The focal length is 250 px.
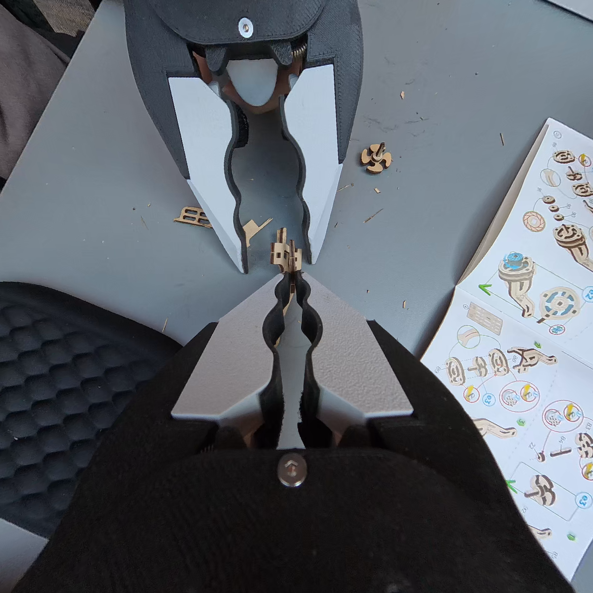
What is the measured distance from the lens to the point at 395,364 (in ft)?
0.255

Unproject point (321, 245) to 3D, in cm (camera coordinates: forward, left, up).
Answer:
(16.5, -1.6, 3.4)

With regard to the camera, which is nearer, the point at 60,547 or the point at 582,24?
the point at 60,547

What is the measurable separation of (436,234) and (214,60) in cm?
16.5

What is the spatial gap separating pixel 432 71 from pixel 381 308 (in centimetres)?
19.4

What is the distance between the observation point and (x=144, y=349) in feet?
0.504

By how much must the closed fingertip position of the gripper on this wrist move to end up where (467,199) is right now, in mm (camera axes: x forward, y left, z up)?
(30, -127, 58)

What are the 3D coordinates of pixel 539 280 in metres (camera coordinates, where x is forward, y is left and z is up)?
(0.159, -0.155, 0.010)

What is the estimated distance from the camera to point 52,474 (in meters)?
0.144

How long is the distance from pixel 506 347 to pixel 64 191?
331mm

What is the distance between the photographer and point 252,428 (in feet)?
0.241

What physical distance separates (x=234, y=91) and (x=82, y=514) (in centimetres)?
19.2

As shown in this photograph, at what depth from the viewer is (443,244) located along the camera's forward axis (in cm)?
17.9

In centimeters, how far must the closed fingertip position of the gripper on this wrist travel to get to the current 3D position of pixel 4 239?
21.5

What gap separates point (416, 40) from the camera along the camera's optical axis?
200 mm

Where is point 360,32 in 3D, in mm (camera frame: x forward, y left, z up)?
(106, -27, 113)

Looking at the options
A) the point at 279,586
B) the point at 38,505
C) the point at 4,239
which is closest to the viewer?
the point at 279,586

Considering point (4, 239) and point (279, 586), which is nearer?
point (279, 586)

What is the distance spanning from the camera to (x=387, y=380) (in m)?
0.073

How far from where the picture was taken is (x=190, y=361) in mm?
79

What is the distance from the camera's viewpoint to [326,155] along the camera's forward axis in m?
0.130

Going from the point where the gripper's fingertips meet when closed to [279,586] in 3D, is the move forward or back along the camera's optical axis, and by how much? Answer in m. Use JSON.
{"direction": "back", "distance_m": 0.116}

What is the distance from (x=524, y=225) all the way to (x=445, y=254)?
4.8 centimetres

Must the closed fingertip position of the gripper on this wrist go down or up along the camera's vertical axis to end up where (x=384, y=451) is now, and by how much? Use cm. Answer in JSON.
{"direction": "down", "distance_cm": 4.6}

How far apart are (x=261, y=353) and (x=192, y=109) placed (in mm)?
115

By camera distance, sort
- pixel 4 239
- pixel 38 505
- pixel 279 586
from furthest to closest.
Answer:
pixel 4 239 > pixel 38 505 > pixel 279 586
